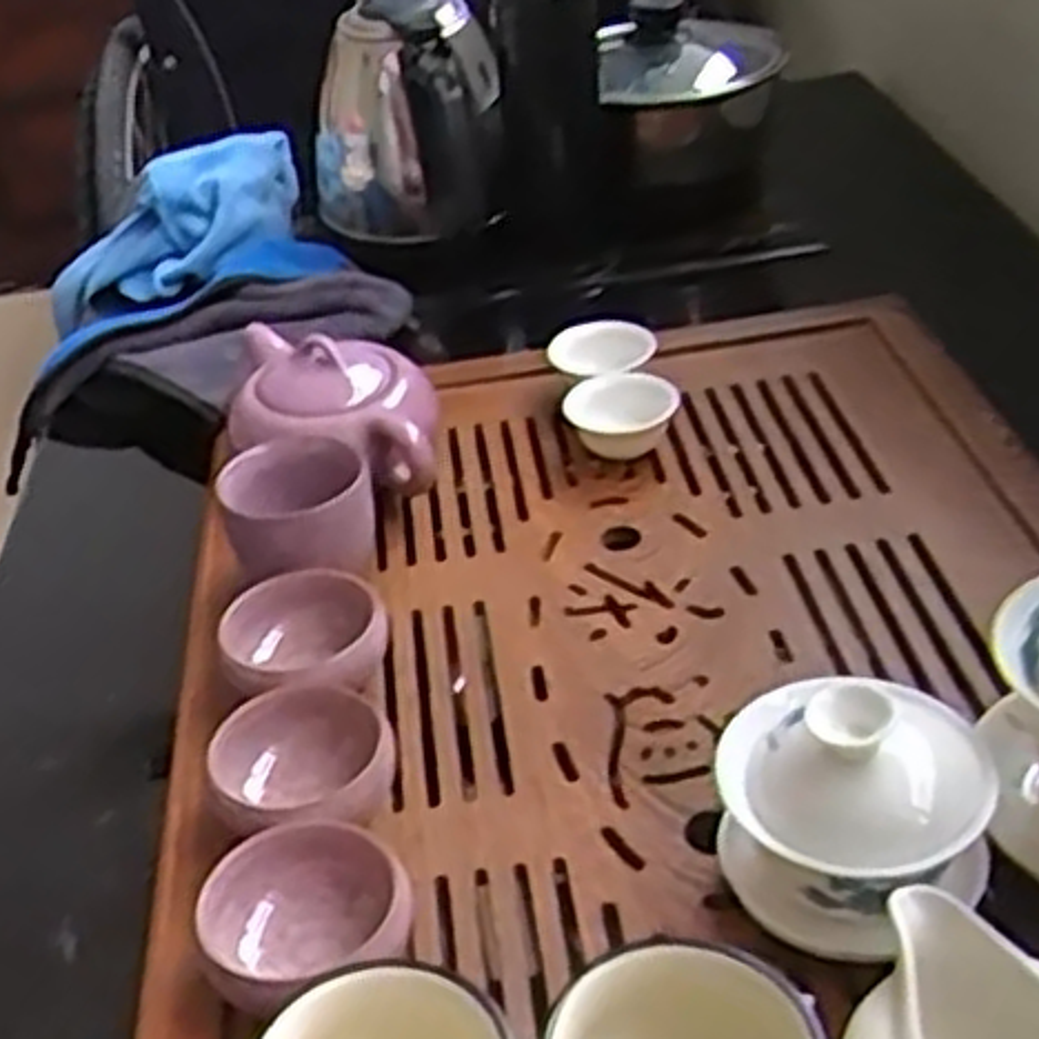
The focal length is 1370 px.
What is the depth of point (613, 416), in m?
0.65
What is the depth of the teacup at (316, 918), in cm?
43.2
